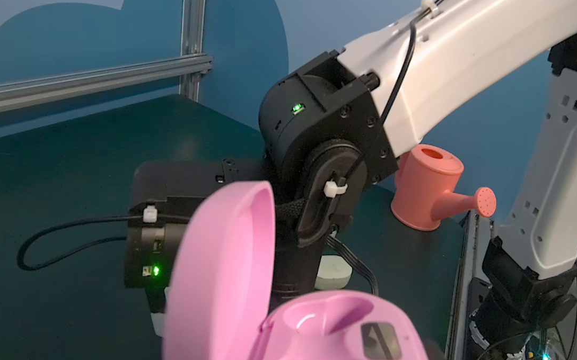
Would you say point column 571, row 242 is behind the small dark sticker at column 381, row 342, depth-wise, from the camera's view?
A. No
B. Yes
B
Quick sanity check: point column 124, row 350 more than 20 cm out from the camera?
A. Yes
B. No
A
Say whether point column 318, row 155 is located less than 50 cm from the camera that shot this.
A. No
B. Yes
B
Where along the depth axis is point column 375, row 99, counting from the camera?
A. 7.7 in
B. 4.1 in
A
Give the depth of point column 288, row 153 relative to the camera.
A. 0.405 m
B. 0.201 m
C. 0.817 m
B
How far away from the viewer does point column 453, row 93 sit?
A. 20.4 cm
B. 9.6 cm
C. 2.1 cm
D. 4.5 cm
A
